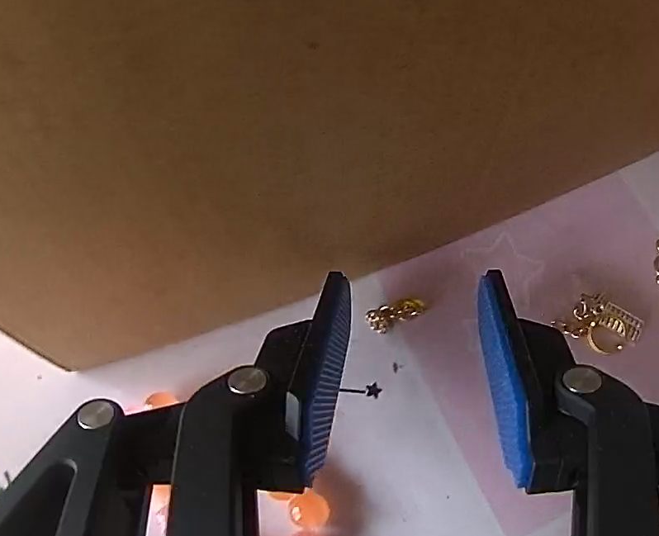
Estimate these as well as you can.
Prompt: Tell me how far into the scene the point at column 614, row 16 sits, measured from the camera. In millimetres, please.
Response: The point at column 614, row 16 sits about 76 mm away.

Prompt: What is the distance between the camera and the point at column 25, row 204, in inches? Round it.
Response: Looks like 3 in.

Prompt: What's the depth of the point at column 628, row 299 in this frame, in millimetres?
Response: Somewhere near 138 mm.

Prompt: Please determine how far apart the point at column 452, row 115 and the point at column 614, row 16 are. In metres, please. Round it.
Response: roughly 0.04 m

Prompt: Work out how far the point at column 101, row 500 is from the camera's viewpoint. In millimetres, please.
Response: The camera is 64 mm from the point at column 101, row 500.

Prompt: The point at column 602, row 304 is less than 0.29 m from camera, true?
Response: Yes

